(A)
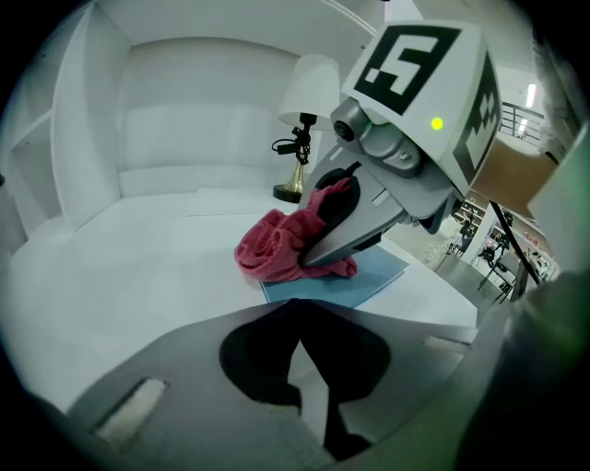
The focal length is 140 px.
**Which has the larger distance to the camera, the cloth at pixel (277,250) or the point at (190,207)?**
point at (190,207)

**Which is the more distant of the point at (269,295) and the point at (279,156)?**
point at (279,156)

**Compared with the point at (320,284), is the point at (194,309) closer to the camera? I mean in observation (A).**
Yes.

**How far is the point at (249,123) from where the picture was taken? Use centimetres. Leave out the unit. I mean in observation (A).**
36.1

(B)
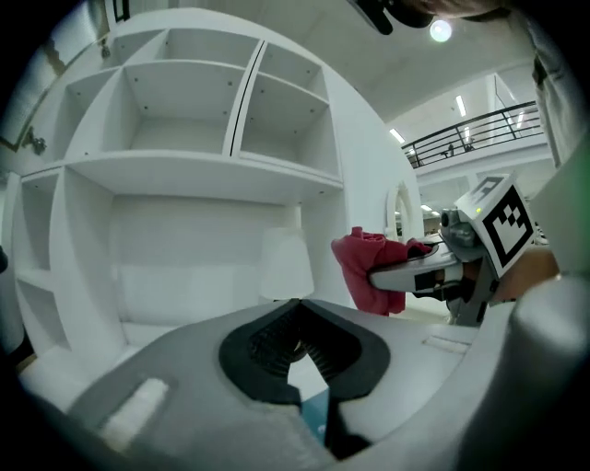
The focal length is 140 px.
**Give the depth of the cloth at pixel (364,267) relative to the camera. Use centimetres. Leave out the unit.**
15.4

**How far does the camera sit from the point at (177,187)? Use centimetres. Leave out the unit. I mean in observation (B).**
29.5

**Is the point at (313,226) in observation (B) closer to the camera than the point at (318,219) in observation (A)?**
No.

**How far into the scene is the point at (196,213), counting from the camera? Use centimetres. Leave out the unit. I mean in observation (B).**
39.5

